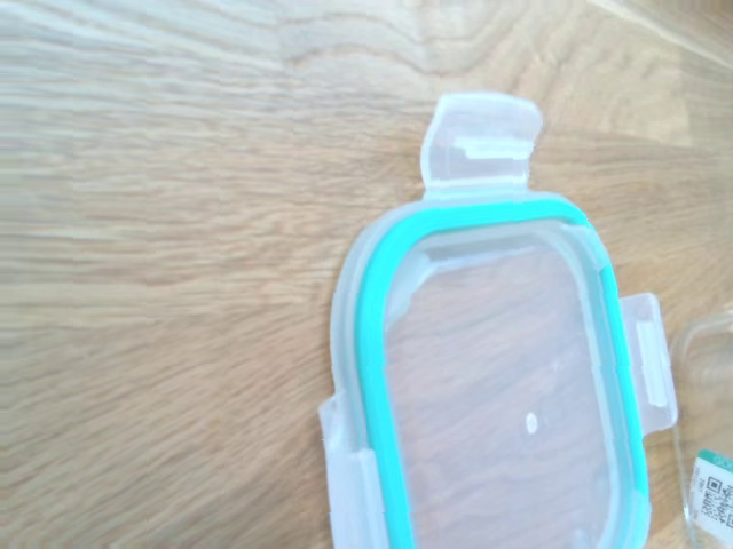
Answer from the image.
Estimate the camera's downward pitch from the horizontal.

44 deg.

